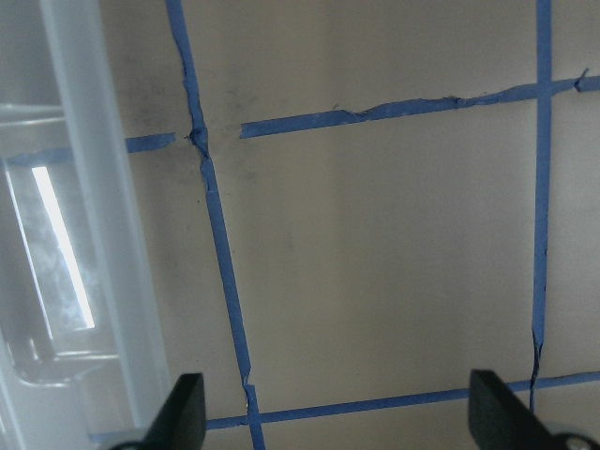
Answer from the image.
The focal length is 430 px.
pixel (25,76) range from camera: 28.9cm
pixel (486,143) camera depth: 31.0cm
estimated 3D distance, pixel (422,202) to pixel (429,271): 5.6cm
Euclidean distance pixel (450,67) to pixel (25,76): 28.7cm
